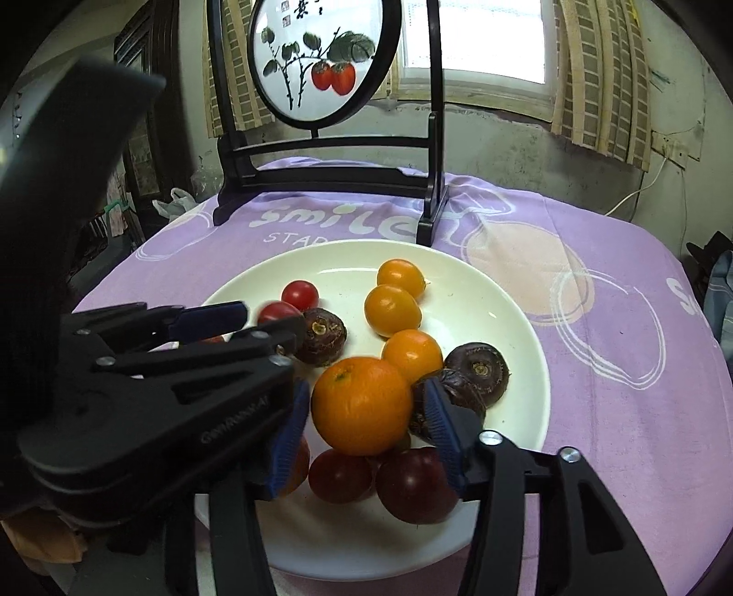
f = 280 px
How much further from the camera does the surface at [544, 200] appear to be than the surface at [187, 339] in millimetres? Answer: 228 millimetres
Does the photo show a plate? (yes/no) Answer: yes
The big orange vs the surface at [538, 259]: is the first one nearer the camera? (yes/no) Answer: yes
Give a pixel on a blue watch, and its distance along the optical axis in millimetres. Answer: I don't see a blue watch.
Let me know the depth of the surface at [314, 282]. In millimetres, please. Answer: 250 millimetres
